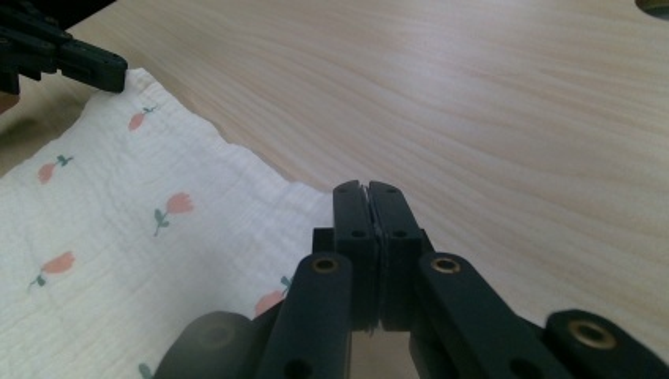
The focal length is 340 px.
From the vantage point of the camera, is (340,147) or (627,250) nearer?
(627,250)

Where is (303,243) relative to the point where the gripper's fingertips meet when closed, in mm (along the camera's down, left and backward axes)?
(20, 23, -51)

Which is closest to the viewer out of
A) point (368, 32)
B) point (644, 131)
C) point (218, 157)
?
point (644, 131)

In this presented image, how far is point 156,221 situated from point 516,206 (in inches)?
7.35

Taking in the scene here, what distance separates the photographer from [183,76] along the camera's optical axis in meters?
0.287

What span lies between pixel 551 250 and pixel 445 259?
3.62 inches

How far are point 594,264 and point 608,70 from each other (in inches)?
4.61

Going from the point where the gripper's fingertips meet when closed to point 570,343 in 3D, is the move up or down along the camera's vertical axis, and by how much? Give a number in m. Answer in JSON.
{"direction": "down", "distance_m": 0.016}

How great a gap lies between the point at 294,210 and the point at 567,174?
0.129m

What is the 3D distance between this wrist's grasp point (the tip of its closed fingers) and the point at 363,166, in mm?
74

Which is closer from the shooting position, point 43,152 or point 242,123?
point 242,123

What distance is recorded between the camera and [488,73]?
20.3 cm

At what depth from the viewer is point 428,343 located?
6.7 cm

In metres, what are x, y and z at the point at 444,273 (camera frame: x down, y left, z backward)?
(0.016, -0.021, -0.065)

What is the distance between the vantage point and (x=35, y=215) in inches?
8.85

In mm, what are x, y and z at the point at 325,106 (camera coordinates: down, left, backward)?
(-53, 5, -220)

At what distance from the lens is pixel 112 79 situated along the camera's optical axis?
260mm

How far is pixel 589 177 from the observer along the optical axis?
150mm

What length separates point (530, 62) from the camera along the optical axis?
7.87 inches

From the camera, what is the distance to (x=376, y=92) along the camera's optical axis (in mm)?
216

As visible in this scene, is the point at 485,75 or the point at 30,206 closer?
the point at 485,75

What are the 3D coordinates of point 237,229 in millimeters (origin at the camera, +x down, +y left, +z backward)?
(21, 50, -179)

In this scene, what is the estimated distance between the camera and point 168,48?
326 mm

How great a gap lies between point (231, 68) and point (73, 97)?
164 millimetres

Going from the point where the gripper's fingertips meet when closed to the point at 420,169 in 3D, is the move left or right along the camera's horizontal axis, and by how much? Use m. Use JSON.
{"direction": "right", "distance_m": 0.035}

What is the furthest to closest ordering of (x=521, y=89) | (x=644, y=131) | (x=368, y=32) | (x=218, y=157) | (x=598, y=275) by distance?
(x=368, y=32), (x=218, y=157), (x=521, y=89), (x=644, y=131), (x=598, y=275)

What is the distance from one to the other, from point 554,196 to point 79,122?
33.8 centimetres
